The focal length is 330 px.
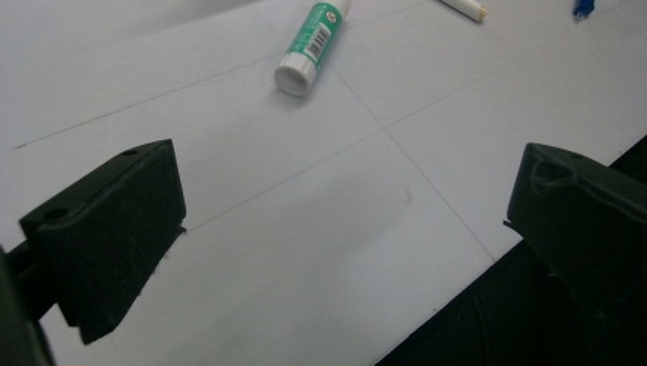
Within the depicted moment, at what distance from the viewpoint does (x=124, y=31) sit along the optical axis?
9.16 inches

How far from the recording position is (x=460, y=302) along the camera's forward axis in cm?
18.1

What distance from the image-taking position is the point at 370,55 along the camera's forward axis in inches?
10.09

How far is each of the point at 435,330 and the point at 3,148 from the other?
254 millimetres

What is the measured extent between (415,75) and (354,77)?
0.161 feet

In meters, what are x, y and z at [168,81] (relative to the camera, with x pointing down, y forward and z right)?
(-0.067, 0.219, -0.103)

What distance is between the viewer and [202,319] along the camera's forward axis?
15.8cm

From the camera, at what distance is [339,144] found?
21.5cm

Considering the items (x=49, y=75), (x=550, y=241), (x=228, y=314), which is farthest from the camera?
(x=49, y=75)

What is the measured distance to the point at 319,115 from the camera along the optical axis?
0.733 feet

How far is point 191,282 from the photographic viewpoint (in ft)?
0.54

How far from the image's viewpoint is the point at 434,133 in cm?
23.0

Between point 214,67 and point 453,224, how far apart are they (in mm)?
190

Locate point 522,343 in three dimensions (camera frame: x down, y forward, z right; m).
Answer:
(0.086, 0.176, 0.106)

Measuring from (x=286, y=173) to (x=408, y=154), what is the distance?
3.22 inches

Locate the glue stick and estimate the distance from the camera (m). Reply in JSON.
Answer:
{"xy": [312, 44], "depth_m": 0.219}

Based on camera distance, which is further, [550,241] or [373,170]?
[373,170]

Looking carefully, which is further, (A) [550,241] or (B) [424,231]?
(B) [424,231]
